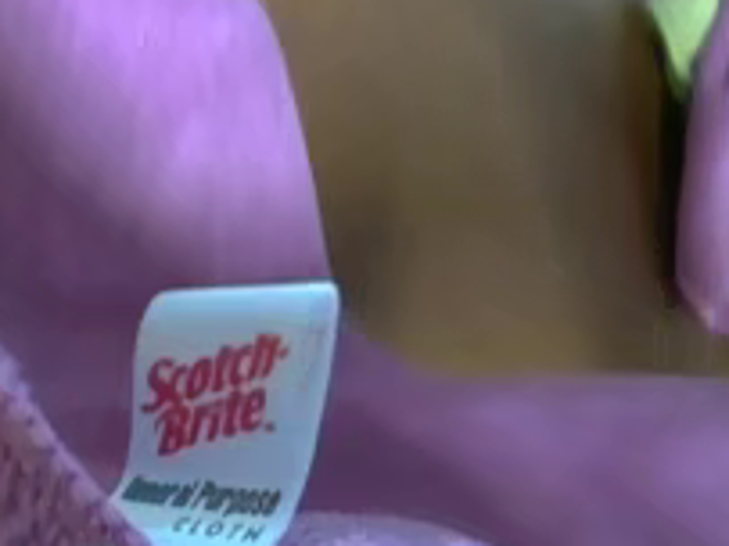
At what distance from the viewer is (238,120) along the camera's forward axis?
32.7 cm

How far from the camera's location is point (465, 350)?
0.424 meters

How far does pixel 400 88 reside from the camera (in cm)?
40.3

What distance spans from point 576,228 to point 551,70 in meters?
0.065

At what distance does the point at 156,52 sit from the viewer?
304mm

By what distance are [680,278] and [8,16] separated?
37.2cm

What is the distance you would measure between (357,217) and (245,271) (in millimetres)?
67

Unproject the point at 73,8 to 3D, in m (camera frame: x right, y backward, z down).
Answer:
(-0.073, -0.283, -0.066)

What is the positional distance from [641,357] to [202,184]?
0.930 feet

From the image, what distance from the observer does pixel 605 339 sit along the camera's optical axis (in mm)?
510

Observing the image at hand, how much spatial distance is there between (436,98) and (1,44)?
0.188 meters

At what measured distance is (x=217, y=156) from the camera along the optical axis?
319 millimetres

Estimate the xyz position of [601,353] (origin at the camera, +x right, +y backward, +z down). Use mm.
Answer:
(96, -506, 33)

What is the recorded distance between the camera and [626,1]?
0.546 metres

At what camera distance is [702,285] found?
553mm

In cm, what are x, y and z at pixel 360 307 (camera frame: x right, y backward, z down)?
(-0.2, -37.8, 1.1)

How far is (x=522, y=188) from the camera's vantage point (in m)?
0.463

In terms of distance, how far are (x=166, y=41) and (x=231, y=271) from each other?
0.064m
